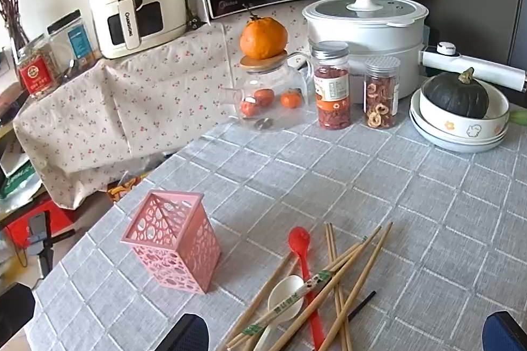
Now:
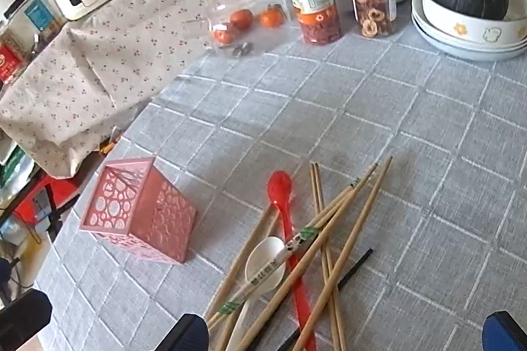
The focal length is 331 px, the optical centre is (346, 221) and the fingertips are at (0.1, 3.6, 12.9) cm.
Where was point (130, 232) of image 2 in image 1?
[176, 250]
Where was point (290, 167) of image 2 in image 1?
[307, 225]
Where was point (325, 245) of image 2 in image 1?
[338, 286]
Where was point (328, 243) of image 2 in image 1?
[340, 285]
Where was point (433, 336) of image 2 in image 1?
out of view
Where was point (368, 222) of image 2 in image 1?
[372, 272]
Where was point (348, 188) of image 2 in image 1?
[357, 244]
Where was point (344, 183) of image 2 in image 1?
[353, 241]
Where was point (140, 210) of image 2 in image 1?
[186, 235]
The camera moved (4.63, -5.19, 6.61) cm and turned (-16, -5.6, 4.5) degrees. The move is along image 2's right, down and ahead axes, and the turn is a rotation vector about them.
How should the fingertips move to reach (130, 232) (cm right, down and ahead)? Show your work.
Match in image 1: (176, 250)
Lens distortion: too large to triangulate
Depth ≈ 23.4 cm
Right of the camera ≈ -18.2 cm
Down from the camera ≈ 0.9 cm
Offset = (right, down, depth) - fingertips = (-18.2, 0.9, 23.4) - (0.1, 3.6, 12.9) = (-18.3, -2.7, 10.5) cm
If I closed now, would that point be between the fingertips? no
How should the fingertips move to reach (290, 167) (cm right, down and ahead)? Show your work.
Match in image 1: (307, 225)
Lens distortion: small
Corrected for the turn = (307, 225) rotated by (16, 5.6, -4.5) degrees = (336, 133)
Parallax in x = 336 - 290 = 46 px
Pixels from centre = 336 - 346 = -10 px
Depth = (focal length · move right - pixels from centre · move ahead) / parallax = (331 · 4.63 - (-10) · 6.61) / 46 = (1532.53 - (-66.1)) / 46 = 1598.63 / 46 = 34.8 cm
Right of the camera ≈ -6.0 cm
Down from the camera ≈ -5.8 cm
Offset = (right, down, depth) - fingertips = (-6.0, -5.8, 34.8) - (0.1, 3.6, 12.9) = (-6.1, -9.4, 21.9) cm
If I closed now, would that point be between the fingertips? no
